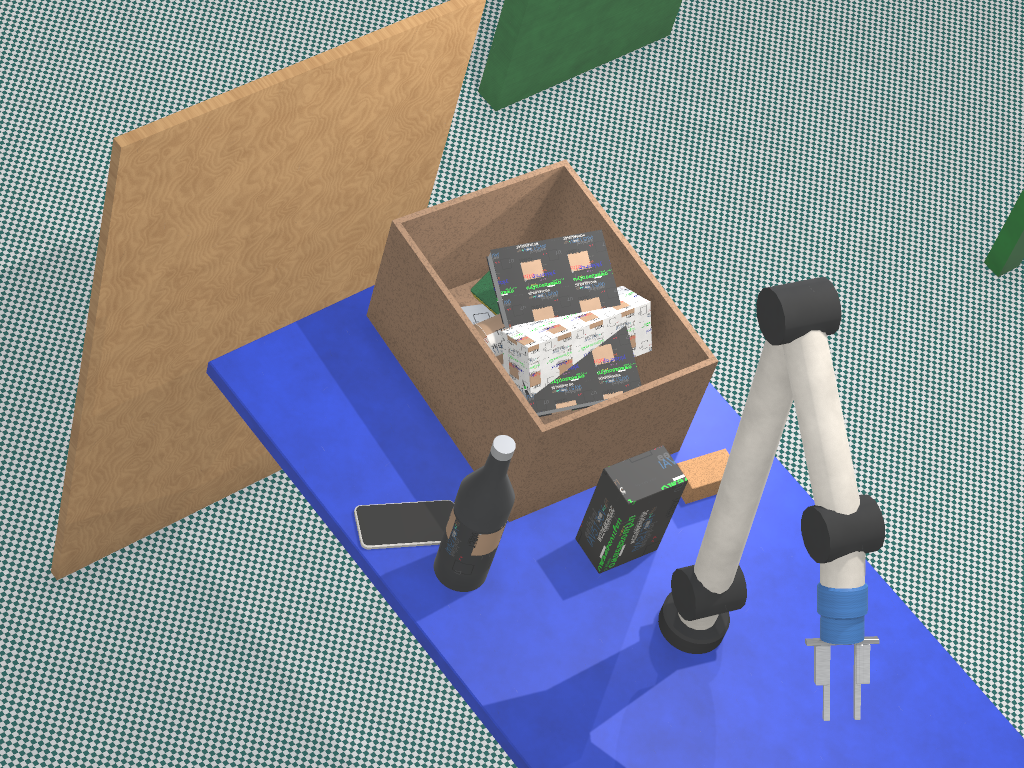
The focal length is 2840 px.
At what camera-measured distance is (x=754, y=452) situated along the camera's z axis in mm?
3649

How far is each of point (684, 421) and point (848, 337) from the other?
5.146 feet

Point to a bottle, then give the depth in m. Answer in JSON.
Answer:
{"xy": [477, 521], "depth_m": 3.783}

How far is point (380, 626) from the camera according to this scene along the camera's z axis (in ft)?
16.250

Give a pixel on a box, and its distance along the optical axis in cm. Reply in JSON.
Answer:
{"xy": [703, 475], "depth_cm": 407.5}

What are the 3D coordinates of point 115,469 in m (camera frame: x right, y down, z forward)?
(-0.657, 0.142, 4.703)

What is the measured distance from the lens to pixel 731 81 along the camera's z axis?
593.1 cm

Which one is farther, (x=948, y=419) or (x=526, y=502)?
(x=948, y=419)

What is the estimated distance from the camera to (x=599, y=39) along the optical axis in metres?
5.786

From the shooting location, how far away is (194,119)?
4054 millimetres

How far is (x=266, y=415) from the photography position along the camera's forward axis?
4028 millimetres

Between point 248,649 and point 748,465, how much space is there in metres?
1.463

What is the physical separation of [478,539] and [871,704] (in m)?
0.609

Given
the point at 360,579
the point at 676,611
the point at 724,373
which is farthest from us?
the point at 724,373

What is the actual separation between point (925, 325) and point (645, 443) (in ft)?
5.627

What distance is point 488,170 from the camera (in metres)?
5.642

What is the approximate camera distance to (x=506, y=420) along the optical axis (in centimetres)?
390.9

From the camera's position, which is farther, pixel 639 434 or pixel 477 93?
pixel 477 93

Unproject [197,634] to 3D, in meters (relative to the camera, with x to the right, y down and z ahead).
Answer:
(-0.539, 0.429, 4.867)
